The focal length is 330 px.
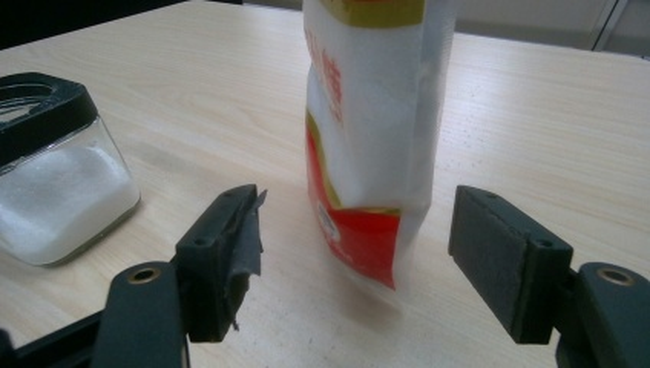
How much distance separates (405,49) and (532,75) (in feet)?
1.194

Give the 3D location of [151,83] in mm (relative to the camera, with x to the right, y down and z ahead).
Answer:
(-201, -116, 384)

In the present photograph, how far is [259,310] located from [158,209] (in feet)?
0.361

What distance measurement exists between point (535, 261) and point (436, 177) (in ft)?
0.592

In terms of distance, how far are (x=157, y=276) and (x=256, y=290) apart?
120 mm

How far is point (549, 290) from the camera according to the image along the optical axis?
0.069 m

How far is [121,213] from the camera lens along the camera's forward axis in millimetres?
212

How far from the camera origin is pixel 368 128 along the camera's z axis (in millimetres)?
106

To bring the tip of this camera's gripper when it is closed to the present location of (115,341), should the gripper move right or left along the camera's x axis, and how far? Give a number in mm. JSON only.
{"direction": "left", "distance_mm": 40}

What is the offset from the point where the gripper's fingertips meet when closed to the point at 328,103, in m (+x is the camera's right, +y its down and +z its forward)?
(-0.007, -0.040, 0.026)

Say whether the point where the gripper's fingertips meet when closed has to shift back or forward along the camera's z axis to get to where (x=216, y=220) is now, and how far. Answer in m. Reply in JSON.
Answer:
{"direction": "back", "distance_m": 0.034}

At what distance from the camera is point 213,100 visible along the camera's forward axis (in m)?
0.346

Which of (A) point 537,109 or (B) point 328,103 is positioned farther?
(A) point 537,109

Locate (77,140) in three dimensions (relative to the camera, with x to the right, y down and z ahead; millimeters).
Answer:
(-129, -23, 173)

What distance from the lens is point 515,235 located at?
0.074m

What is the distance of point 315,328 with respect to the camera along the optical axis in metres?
0.162

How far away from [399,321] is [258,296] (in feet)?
0.240

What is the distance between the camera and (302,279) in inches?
7.18

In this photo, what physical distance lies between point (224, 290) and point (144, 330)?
0.022m

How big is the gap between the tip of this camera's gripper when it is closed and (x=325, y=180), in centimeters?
4.3

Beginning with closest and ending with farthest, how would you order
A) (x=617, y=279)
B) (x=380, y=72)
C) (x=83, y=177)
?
(x=617, y=279)
(x=380, y=72)
(x=83, y=177)

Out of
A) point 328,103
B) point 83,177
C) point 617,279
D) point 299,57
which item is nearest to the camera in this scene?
point 617,279

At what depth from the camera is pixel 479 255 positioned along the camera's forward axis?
8.9cm

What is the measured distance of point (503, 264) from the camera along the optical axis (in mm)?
78

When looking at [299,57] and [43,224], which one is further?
[299,57]

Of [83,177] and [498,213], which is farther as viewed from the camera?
[83,177]

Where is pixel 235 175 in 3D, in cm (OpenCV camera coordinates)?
(-6.8, -0.6, 25.3)
